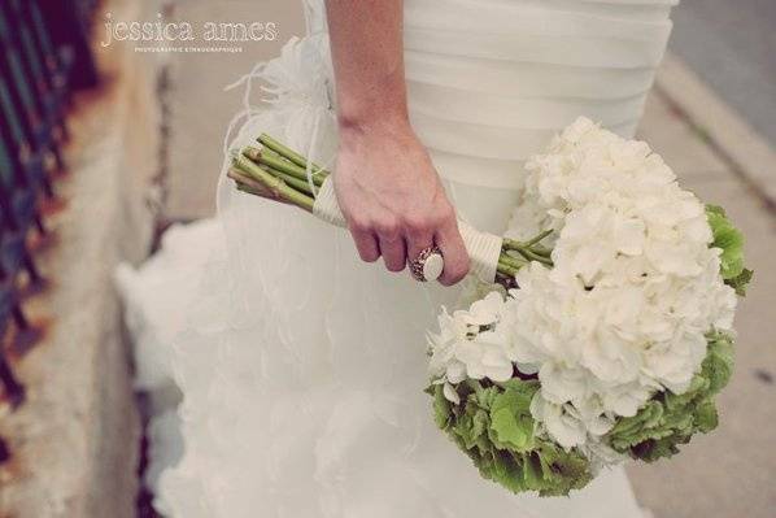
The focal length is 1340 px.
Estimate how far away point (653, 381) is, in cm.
85.3
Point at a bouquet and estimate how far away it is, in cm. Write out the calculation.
Position in the image: (575, 313)
Edge pixels: (229, 173), (727, 375)
Span in the image = sqrt((727 - 229)^2 + (375 - 173)^2) = 537 px
Real span: about 35.4 cm
Depth = focal length * real span / span in the image = 1340 * 35.4 / 537 = 88.3 cm
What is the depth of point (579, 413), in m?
0.87
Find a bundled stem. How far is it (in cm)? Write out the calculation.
Position in the image: (296, 191)
Edge pixels: (234, 160), (550, 264)
Span in the image = sqrt((550 - 234)^2 + (264 - 160)^2) = 333 px
Real span: about 24.2 cm
Depth = focal length * real span / span in the image = 1340 * 24.2 / 333 = 97.4 cm
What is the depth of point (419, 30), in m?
0.96
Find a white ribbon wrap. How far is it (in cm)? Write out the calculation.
Position in the image: (470, 235)
Edge pixels: (315, 200), (497, 257)
Span in the image = sqrt((497 - 315)^2 + (257 - 200)^2) = 191 px
Real span: about 13.3 cm
Depth = focal length * real span / span in the image = 1340 * 13.3 / 191 = 93.3 cm
